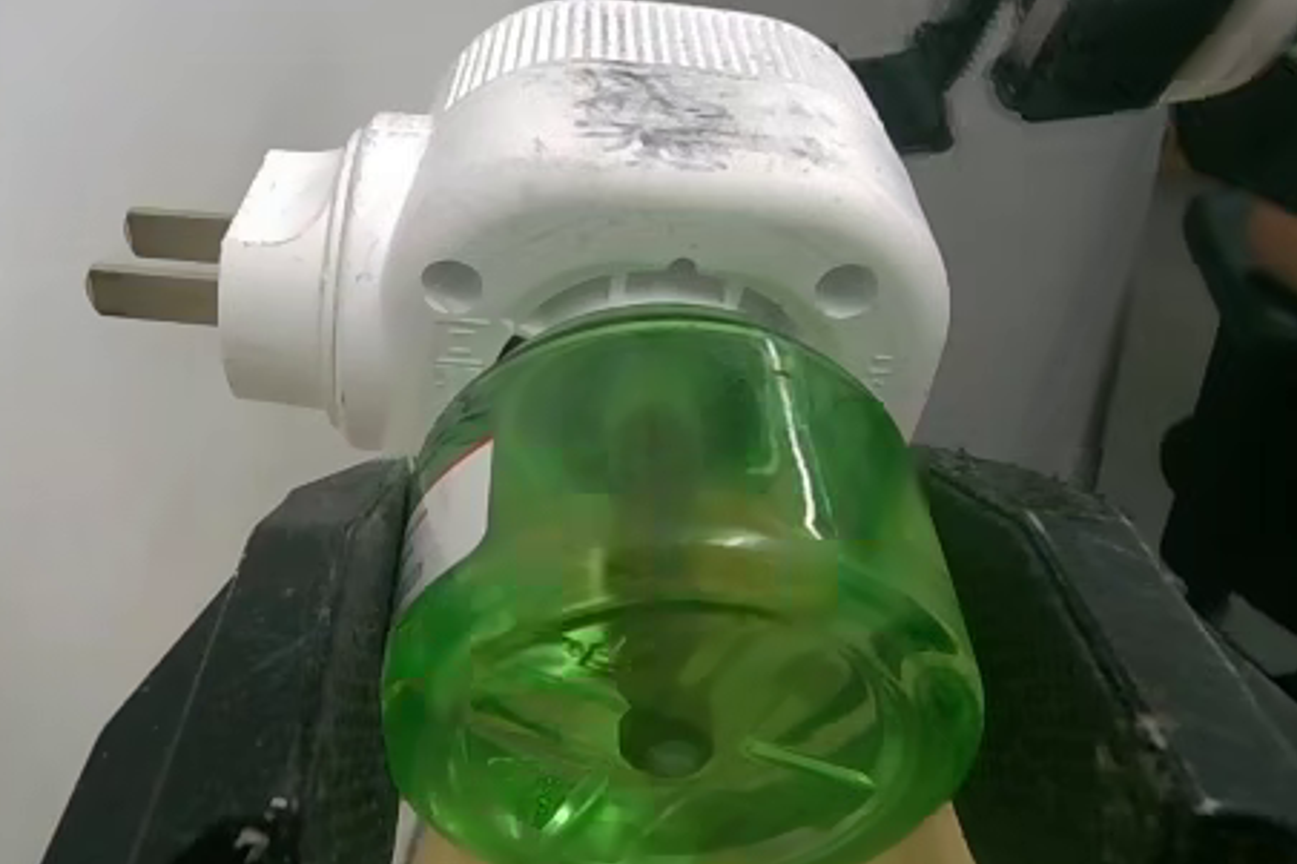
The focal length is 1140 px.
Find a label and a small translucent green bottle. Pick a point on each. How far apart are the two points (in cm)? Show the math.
Label: pixel (443, 532), depth: about 7.7 cm
Small translucent green bottle: pixel (681, 673), depth: about 7.1 cm
Gap in the image plane: about 1.7 cm
Depth gap = 7.7 - 7.1 = 0.6 cm
Straight-line distance = sqrt(gap in the image plane^2 + depth gap^2) = sqrt(1.7^2 + 0.6^2) = 1.8 cm
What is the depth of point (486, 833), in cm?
7.9
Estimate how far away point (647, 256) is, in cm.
9.1
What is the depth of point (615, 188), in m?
0.088
